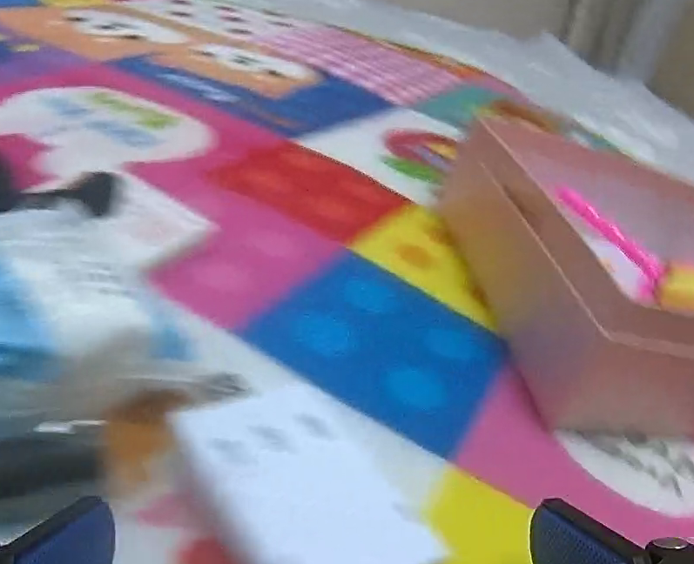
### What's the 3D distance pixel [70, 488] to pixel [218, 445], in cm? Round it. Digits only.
4

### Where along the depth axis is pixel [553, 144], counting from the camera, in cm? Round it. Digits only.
39

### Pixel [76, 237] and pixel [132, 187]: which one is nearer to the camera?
pixel [76, 237]

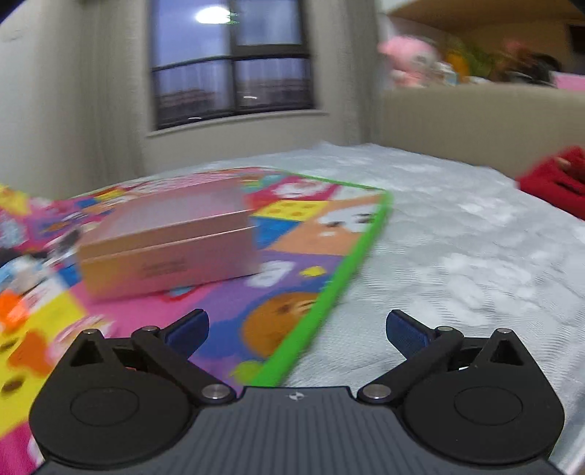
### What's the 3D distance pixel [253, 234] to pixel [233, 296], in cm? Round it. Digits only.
6

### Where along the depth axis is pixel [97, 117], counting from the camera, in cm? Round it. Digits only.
160

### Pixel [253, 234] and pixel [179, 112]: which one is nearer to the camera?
pixel [253, 234]

